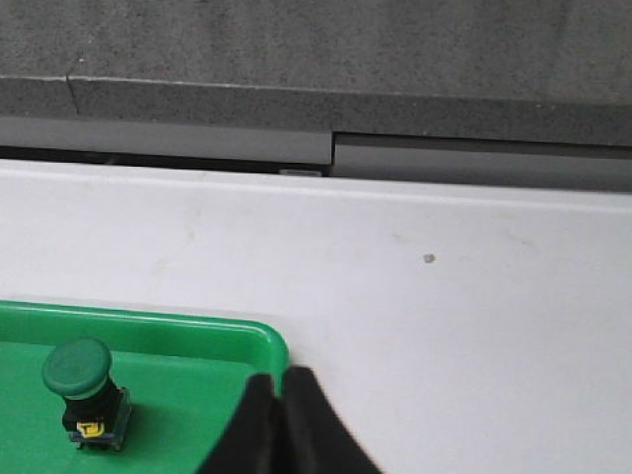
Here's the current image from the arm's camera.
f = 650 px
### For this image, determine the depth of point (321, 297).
50.4 cm.

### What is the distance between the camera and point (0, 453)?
40.6 cm.

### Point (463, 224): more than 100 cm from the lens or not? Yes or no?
No.

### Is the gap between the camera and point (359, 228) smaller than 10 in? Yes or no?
No.

